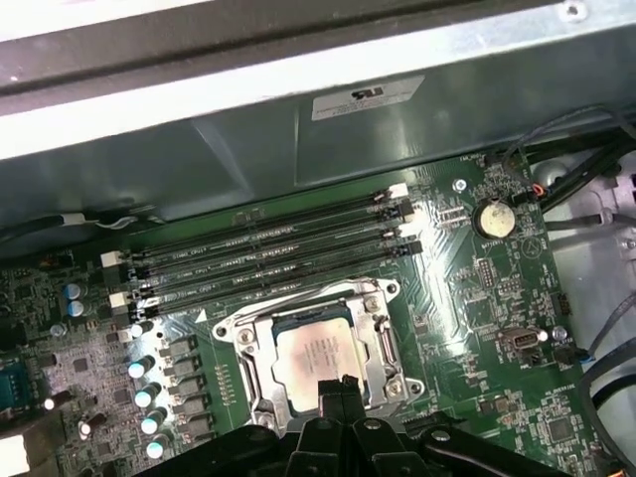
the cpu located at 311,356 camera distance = 20.4cm
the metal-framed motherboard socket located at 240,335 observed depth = 20.4cm
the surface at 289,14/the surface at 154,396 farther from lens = the surface at 154,396
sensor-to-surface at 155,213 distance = 19.7cm
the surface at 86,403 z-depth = 20.2cm
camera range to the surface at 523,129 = 20.3cm
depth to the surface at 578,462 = 21.8cm
